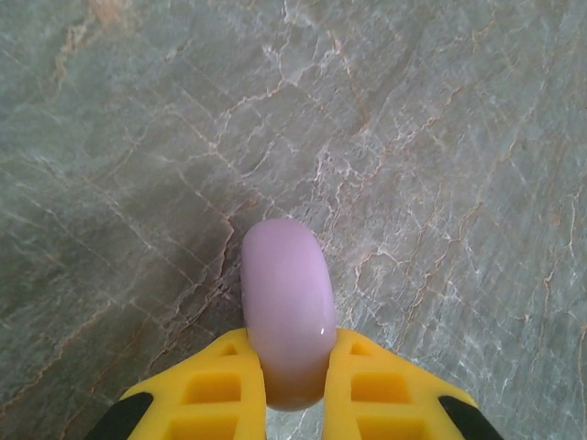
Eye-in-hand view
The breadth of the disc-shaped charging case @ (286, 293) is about 2.0 cm.
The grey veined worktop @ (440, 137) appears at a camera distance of 18.2 cm.
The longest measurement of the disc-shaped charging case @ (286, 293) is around 4.5 cm.
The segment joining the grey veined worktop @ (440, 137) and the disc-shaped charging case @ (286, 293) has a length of 14.4 cm.
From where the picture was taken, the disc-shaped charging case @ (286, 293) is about 7.6 cm away.
